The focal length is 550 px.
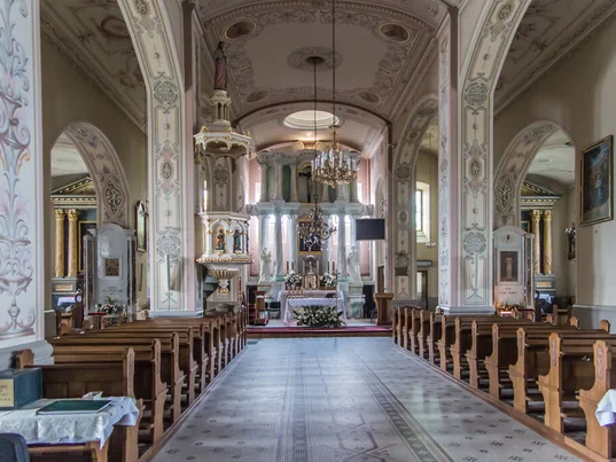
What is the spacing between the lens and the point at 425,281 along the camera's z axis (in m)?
19.2

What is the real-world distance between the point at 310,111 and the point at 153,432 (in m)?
15.0

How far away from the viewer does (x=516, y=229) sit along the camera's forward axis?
1342 cm

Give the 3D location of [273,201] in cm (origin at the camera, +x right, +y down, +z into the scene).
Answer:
(-126, -109, 2014)

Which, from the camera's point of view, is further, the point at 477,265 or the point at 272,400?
the point at 477,265

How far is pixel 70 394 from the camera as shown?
3.67 metres

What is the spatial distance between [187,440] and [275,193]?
52.2 feet

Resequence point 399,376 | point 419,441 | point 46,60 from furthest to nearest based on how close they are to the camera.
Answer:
point 46,60
point 399,376
point 419,441

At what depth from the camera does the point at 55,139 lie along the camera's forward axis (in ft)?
31.3

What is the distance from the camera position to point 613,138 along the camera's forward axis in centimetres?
821

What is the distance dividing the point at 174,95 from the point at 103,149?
15.2 feet

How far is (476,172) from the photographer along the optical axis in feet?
28.8

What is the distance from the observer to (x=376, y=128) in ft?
55.9

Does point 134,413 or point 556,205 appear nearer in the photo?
point 134,413

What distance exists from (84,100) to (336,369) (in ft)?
23.6

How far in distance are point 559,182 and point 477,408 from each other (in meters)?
17.1

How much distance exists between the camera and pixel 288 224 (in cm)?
2021

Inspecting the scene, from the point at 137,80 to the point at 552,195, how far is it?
15112 millimetres

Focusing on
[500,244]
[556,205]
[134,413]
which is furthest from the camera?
[556,205]

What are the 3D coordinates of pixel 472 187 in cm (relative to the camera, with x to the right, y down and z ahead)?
(264, -70, 876)

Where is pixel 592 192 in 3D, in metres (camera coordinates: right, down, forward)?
(4.63, -0.63, 8.83)

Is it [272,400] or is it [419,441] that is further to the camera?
[272,400]

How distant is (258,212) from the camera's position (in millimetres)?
20228
